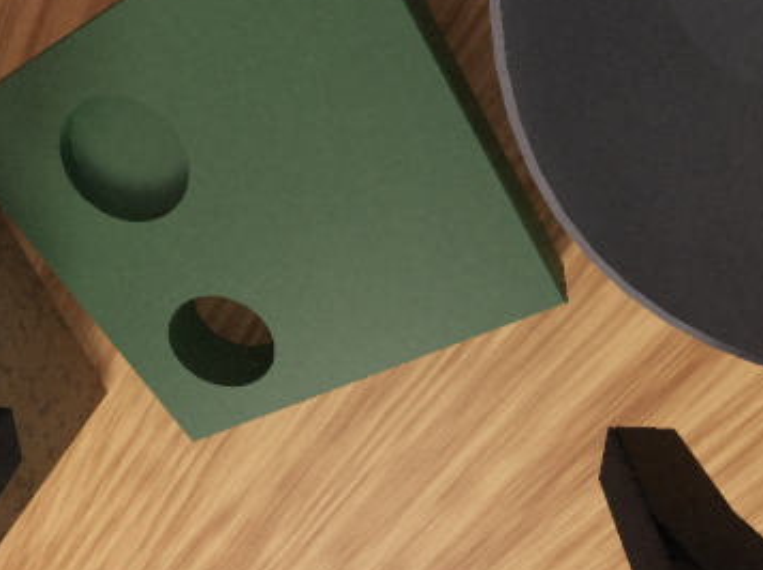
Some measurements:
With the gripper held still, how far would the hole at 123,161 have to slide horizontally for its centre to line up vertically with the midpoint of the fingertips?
51 mm.
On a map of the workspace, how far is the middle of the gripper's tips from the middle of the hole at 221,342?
24 mm.
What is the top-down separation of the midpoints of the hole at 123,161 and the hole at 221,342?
40 mm.
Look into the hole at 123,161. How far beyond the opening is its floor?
4 mm.
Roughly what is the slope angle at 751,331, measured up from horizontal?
85°.
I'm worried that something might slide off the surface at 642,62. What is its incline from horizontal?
46°.
